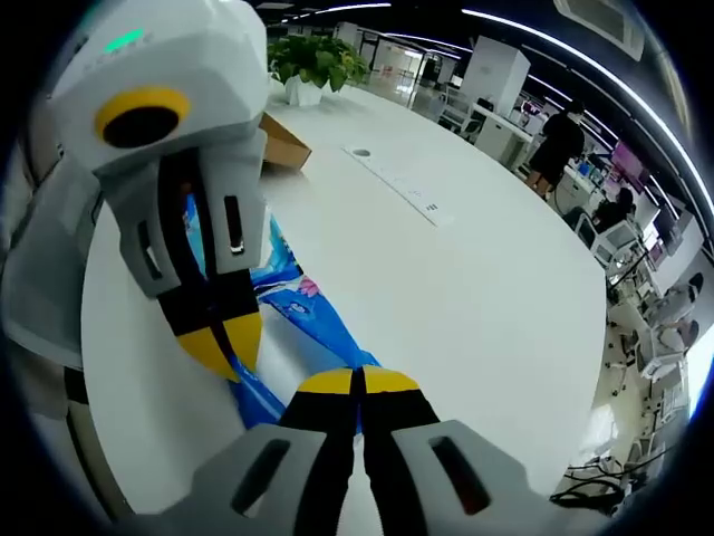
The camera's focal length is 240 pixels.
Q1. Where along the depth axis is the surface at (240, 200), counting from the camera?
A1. That's 9.1 centimetres.

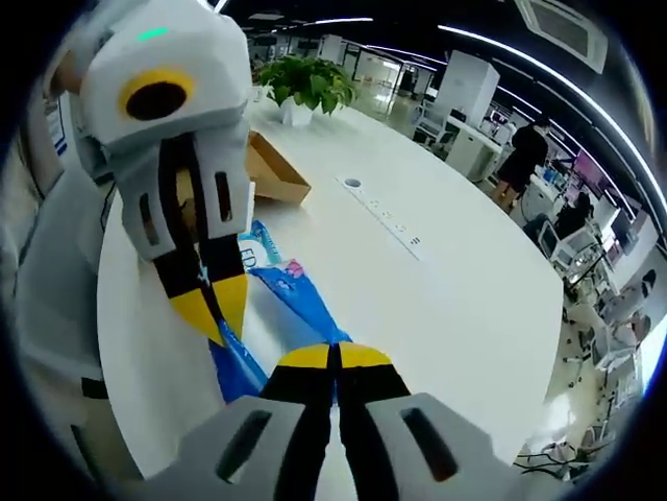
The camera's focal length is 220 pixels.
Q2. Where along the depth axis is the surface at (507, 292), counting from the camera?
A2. That's 38.3 centimetres.

